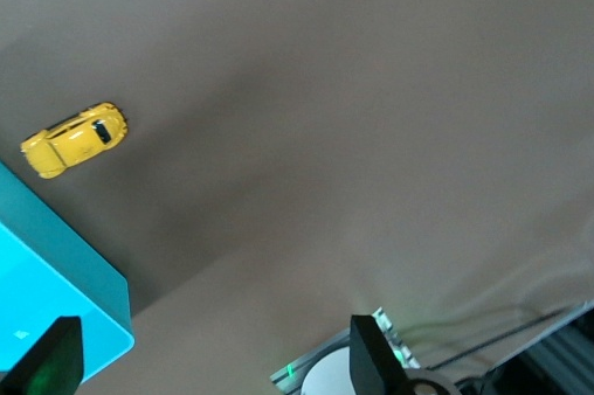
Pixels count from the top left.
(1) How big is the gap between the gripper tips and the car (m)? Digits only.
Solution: 0.33
